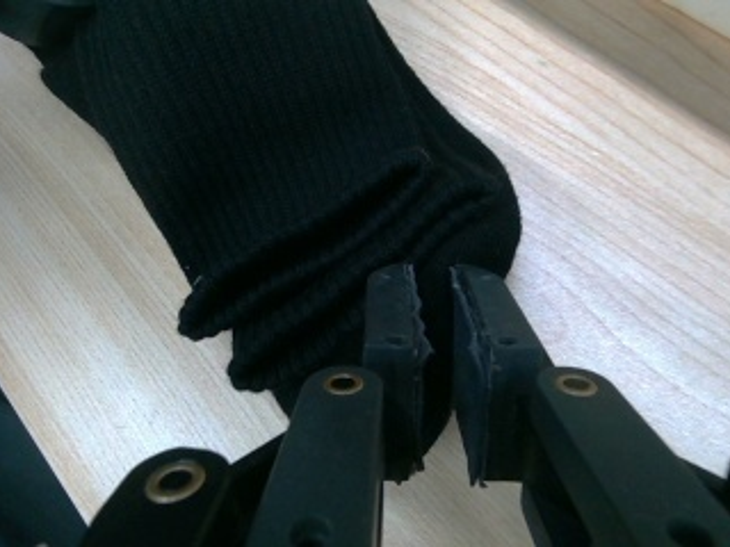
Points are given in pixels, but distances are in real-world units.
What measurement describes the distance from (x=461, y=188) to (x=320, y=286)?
0.035 m

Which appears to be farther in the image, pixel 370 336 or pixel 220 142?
pixel 220 142

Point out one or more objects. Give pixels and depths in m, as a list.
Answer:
- sock [281,160]: 0.104 m

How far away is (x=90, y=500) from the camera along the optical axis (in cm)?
14.9

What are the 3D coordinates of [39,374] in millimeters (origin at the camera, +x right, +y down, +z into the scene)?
(-105, 33, 165)

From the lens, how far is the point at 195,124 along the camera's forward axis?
10.3cm

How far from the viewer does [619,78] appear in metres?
0.135

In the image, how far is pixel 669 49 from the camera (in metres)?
0.133

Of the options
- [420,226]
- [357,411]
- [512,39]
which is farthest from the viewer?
[512,39]

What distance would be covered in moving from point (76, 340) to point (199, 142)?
0.098 metres

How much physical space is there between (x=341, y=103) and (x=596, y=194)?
0.073 metres

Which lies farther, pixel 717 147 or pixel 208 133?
pixel 717 147

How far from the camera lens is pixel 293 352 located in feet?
0.342

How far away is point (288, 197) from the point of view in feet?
0.340

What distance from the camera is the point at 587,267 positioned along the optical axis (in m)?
0.126

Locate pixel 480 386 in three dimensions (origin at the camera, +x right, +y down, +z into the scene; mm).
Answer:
(16, 15, 67)

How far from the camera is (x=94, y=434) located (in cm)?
15.4

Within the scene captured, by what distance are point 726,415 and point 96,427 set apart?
17.2 centimetres
